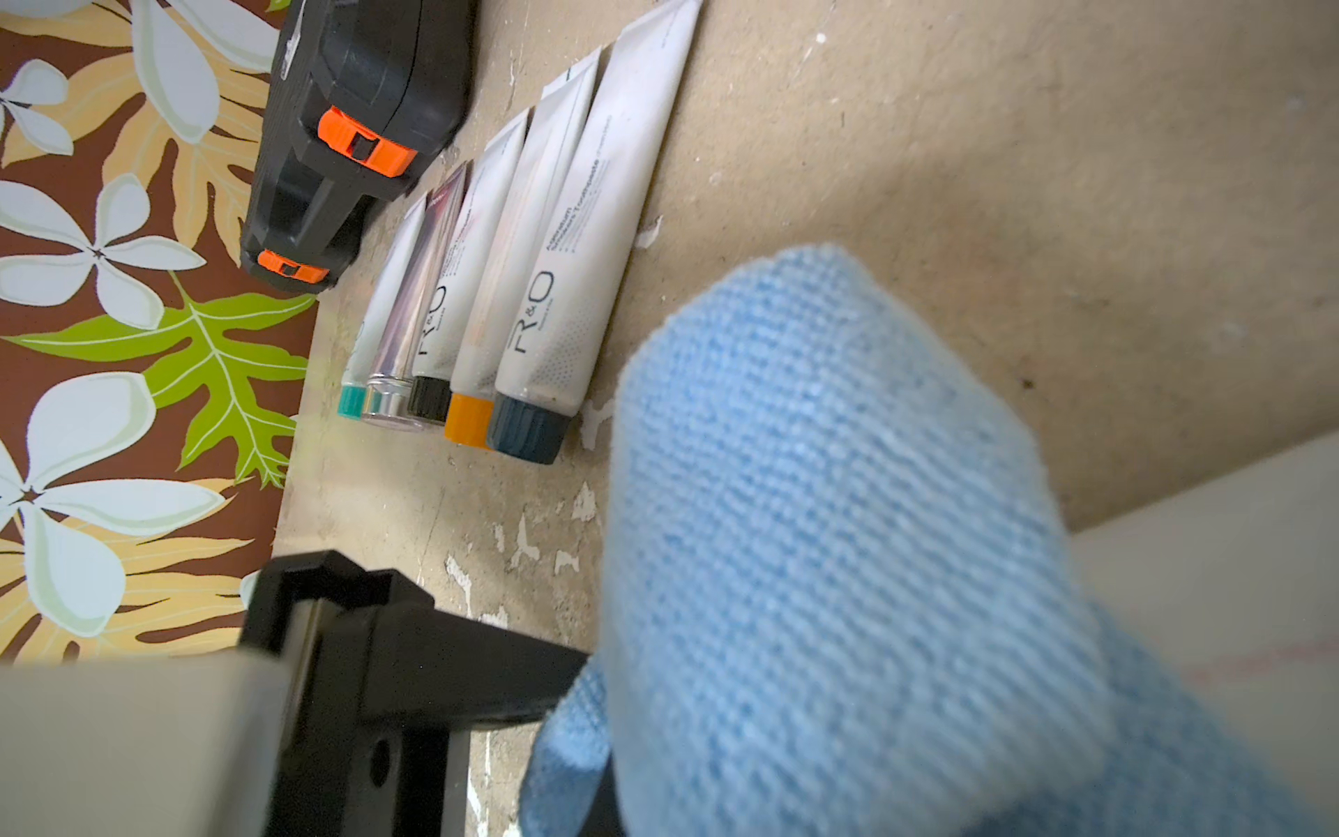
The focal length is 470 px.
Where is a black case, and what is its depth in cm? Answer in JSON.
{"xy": [383, 56], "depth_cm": 27.0}
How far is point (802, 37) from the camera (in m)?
0.138
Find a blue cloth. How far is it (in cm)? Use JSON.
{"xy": [783, 451], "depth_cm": 5.2}
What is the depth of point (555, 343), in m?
0.165
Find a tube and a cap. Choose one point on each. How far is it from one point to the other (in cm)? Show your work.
Tube: at (555, 335), depth: about 16.4 cm
Cap: at (527, 431), depth: about 16.7 cm
Offset across the image: about 3.3 cm
Depth offset = 16.7 - 16.4 = 0.3 cm
Distance = sqrt(offset across the image^2 + depth offset^2) = sqrt(3.3^2 + 0.3^2) = 3.3 cm
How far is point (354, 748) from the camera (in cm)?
8.8
